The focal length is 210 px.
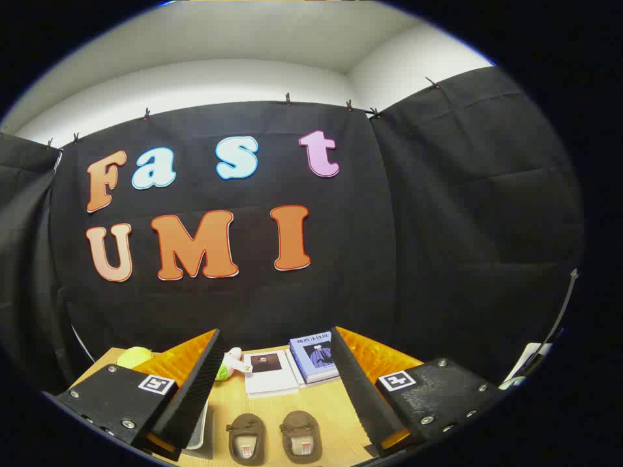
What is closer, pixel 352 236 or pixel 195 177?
pixel 195 177

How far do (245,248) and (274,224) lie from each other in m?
0.168

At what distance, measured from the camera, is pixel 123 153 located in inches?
27.73

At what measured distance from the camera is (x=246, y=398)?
1.386 ft

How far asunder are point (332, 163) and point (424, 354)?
3.924 ft

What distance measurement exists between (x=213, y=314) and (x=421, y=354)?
104.2cm

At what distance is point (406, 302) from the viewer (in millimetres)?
953

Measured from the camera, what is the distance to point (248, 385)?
0.463 metres

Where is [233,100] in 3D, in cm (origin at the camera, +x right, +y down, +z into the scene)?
(-40.3, -89.7, 95.2)

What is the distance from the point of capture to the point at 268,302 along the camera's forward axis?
0.853 meters

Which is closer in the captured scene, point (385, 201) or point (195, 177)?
point (195, 177)

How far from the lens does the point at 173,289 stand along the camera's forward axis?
0.739 metres

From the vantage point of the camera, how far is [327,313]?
92.6 cm

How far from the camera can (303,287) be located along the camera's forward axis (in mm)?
903

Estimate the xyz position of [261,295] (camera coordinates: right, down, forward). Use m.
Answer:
(-0.206, 0.302, 0.847)

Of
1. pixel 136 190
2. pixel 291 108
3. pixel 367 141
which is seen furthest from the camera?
pixel 367 141

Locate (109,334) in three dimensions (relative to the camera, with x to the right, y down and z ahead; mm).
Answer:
(-990, 588, 585)

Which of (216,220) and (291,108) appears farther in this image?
(291,108)

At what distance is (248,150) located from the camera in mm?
893

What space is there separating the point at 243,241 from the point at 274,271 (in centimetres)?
19.7

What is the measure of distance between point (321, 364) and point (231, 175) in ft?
2.932

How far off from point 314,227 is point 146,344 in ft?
3.432

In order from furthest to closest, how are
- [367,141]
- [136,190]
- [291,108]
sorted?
1. [367,141]
2. [291,108]
3. [136,190]
